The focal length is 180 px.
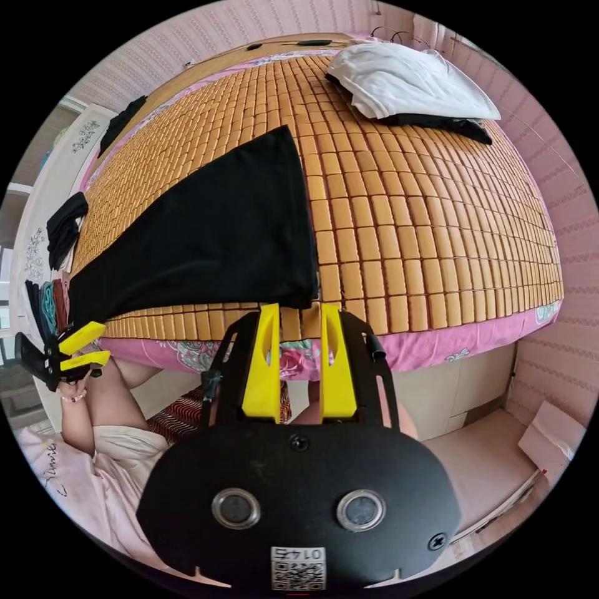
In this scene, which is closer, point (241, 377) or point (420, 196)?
point (241, 377)

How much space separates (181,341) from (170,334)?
2.1cm

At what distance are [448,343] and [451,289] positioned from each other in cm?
5.9

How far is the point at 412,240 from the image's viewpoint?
0.495ft

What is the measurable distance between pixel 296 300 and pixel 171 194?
0.26m

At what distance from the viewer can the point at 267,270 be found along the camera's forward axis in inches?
6.68

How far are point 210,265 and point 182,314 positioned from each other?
7.8 cm

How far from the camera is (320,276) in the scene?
0.17 m

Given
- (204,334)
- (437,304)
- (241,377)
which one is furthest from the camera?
(204,334)

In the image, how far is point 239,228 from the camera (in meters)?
0.17

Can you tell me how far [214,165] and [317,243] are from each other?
0.628ft

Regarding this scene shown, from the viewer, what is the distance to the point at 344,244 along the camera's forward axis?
164 millimetres

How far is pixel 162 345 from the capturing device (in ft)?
0.69

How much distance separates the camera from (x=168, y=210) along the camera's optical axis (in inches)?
7.56

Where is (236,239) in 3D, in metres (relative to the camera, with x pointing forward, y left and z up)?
(0.175, 0.071, 0.073)

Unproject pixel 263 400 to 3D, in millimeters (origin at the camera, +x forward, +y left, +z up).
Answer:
(62, 15, -37)

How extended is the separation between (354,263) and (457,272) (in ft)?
0.39

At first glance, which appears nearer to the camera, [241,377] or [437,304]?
[241,377]

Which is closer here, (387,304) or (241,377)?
(241,377)

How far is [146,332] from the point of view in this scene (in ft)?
0.69

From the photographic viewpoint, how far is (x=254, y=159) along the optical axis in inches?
6.86

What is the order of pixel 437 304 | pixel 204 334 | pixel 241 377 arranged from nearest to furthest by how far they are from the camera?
1. pixel 241 377
2. pixel 437 304
3. pixel 204 334

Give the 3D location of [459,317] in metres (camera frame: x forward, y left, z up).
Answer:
(0.141, -0.168, -0.012)
